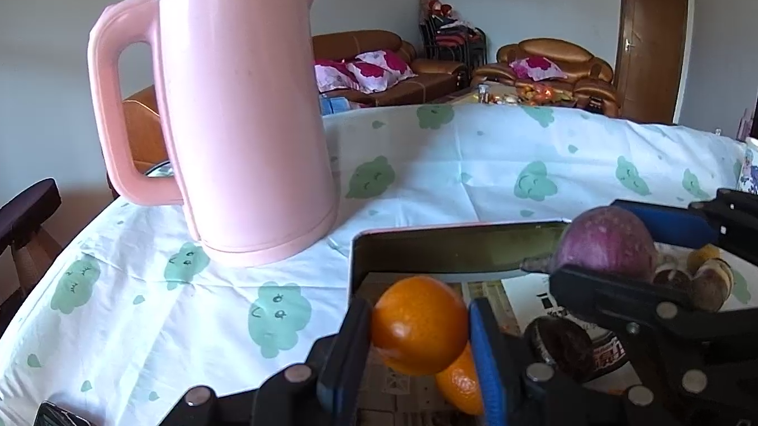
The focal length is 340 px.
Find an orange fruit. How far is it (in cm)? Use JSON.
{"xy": [418, 325], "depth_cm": 10.7}
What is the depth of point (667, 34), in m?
2.83
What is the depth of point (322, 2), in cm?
260.6
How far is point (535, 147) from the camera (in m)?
0.38
